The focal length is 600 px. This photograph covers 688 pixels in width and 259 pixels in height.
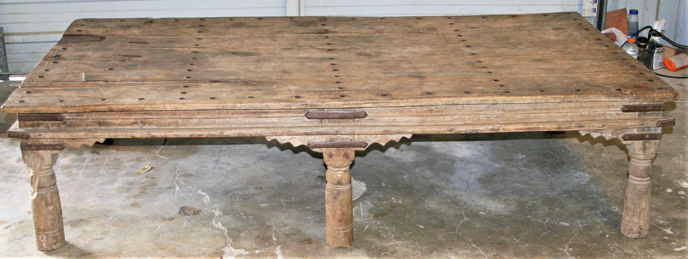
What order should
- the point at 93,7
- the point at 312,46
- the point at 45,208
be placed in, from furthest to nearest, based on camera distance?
the point at 93,7 > the point at 312,46 > the point at 45,208

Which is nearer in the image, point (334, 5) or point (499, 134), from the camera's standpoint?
point (499, 134)

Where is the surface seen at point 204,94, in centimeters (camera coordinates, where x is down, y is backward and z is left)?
(-16, -283, 66)

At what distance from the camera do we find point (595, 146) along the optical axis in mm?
4391

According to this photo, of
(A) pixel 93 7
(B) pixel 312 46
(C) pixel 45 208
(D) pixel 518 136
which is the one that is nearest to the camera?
(C) pixel 45 208

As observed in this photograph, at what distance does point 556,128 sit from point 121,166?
9.28 ft

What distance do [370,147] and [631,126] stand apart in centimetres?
194

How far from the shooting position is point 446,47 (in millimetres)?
3535

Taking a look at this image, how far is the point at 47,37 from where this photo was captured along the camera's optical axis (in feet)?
20.5

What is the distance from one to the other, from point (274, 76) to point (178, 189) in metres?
1.11

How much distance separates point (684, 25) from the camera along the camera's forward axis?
6098mm

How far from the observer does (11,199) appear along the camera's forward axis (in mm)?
3549

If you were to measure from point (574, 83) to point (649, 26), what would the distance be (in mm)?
3468

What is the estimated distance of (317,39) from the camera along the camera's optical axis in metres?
3.68

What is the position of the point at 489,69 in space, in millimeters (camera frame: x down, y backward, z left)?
(-320, -3182, -778)

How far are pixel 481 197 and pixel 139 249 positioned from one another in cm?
197

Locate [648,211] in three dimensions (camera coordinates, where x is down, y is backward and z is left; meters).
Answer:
(0.42, -3.08, -1.57)

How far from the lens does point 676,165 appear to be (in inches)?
158

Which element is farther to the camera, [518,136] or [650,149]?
[518,136]

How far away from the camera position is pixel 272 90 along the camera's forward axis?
2895 millimetres

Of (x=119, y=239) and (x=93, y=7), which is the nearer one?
(x=119, y=239)

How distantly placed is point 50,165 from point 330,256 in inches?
56.8

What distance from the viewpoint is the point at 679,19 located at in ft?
20.2
